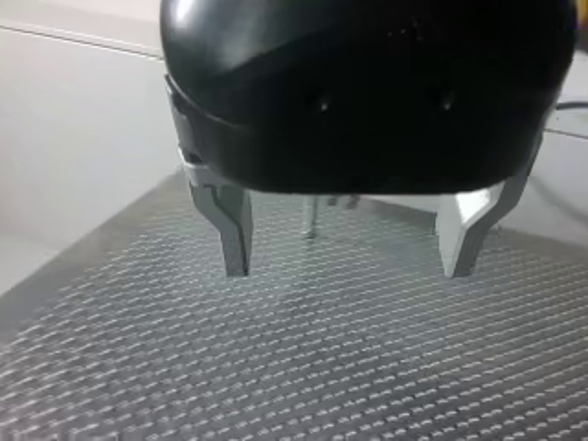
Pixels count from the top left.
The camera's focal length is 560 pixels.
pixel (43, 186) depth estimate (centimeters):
177.0
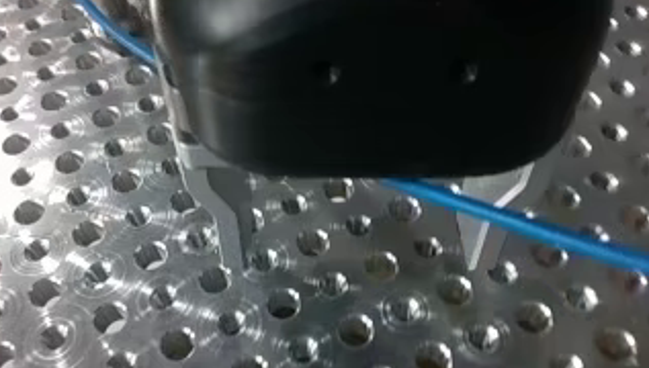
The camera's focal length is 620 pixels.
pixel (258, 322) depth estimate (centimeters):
15.8
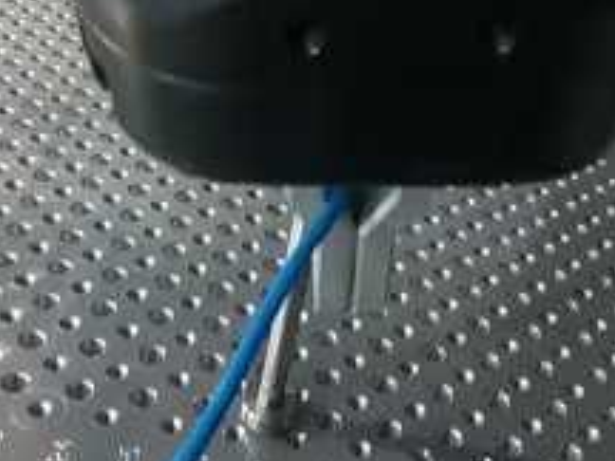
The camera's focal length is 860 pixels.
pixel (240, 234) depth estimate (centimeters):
35.5
